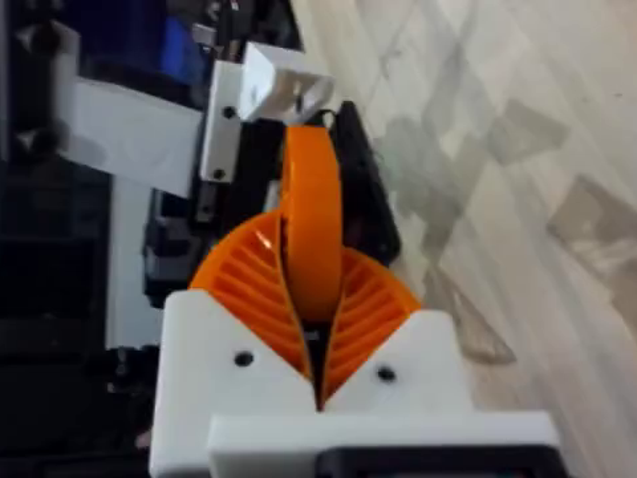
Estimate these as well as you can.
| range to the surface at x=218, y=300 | 15.7 cm |
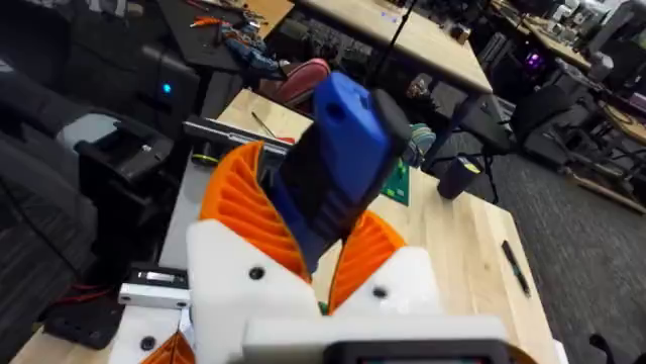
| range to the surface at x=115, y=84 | 165.2 cm |
